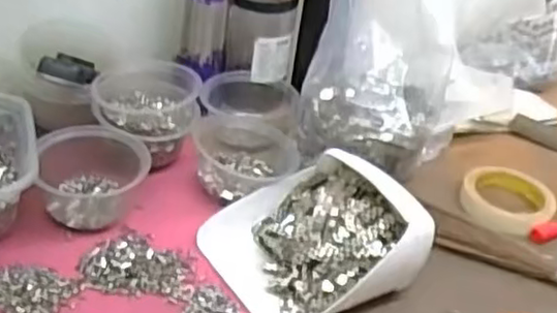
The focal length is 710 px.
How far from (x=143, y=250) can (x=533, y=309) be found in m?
0.37

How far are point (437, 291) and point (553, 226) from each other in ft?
0.57

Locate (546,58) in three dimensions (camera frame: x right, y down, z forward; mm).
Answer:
(366, -135, 1013)

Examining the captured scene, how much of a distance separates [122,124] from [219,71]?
0.614ft

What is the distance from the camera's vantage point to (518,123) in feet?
3.04

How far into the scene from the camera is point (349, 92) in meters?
0.74

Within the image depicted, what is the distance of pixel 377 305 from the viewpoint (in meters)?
0.65

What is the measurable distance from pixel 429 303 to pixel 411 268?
56 millimetres

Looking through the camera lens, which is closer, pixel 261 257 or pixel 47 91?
pixel 261 257

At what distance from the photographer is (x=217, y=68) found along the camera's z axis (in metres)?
0.86

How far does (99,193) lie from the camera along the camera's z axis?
2.278ft

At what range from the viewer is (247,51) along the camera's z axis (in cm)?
89.1

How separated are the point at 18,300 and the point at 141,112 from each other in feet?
0.79

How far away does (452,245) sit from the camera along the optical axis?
71.0 centimetres

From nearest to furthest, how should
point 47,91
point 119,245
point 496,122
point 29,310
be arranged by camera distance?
point 29,310 → point 119,245 → point 47,91 → point 496,122

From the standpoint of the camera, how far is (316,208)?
0.67 metres

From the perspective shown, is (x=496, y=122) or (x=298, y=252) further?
(x=496, y=122)

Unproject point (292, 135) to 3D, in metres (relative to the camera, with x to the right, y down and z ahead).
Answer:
(0.015, -0.022, 0.773)

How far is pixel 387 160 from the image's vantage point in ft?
2.45

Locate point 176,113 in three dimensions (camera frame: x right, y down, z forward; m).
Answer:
(-0.110, -0.047, 0.751)

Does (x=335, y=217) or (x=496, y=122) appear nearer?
(x=335, y=217)

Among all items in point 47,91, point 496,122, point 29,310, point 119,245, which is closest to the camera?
point 29,310

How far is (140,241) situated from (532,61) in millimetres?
628
